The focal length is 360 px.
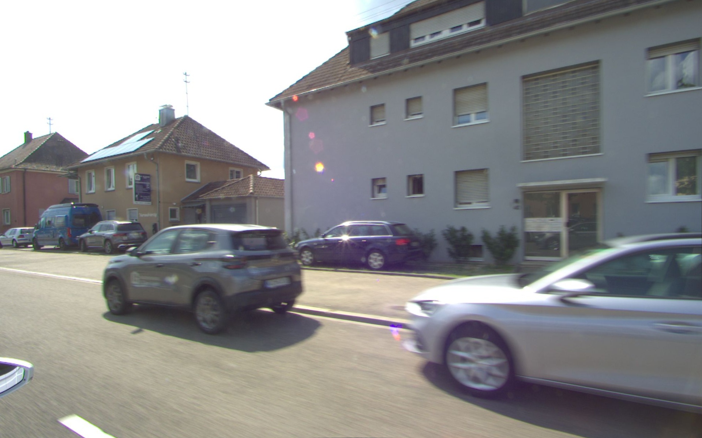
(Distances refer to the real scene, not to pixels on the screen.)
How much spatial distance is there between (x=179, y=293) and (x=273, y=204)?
48.8ft

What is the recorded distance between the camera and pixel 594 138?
35.0 ft

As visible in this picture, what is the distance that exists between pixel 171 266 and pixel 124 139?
27.2m

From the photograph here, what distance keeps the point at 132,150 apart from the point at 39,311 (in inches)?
745

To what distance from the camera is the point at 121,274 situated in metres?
6.38

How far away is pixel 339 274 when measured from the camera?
10.3 meters

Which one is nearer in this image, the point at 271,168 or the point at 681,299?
the point at 681,299

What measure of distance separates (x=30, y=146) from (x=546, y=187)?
4885 cm

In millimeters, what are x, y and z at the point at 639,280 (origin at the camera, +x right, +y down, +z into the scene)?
(3038, 622, 3771)

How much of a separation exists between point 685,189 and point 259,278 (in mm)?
11283

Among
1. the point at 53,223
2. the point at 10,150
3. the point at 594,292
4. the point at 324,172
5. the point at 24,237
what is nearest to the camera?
the point at 594,292

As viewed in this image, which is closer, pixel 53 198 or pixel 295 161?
pixel 295 161

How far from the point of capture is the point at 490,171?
11848 millimetres

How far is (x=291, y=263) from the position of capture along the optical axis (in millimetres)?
5973

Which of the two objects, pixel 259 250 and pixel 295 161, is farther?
pixel 295 161

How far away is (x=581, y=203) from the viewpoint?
10.8 metres

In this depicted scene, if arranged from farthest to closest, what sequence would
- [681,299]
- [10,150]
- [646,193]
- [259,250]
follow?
[10,150], [646,193], [259,250], [681,299]

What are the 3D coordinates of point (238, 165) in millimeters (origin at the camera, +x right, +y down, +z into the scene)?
(-8357, -3799, 26691)

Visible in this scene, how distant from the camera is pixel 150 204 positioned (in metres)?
22.4

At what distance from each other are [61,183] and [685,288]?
4550cm

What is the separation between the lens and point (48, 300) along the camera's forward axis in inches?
302

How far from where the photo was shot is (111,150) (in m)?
25.2

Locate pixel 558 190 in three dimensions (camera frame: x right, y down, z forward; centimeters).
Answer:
(635, -83, 1103)
